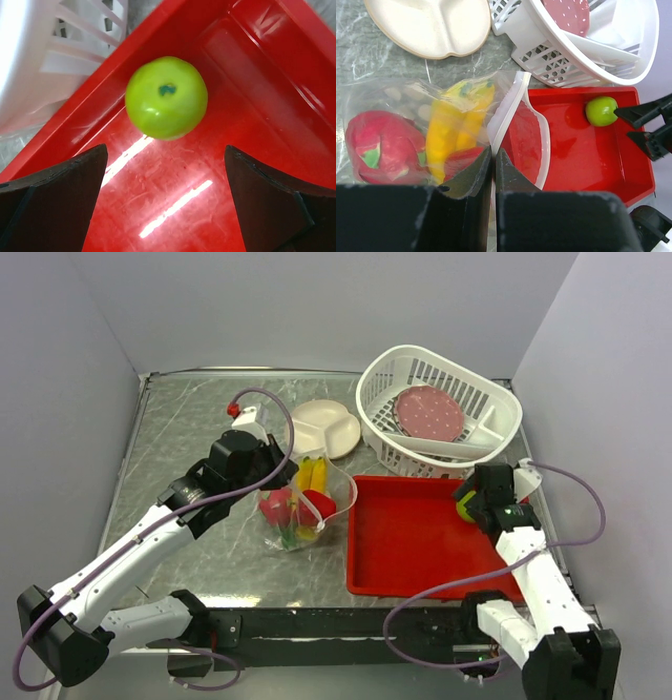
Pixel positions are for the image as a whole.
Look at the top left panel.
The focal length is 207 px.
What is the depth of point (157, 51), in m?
0.19
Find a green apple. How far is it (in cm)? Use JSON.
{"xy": [166, 98], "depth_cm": 16.6}
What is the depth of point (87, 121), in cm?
22.0
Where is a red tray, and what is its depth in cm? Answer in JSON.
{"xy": [252, 79], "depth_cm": 21.9}
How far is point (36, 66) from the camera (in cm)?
12.0
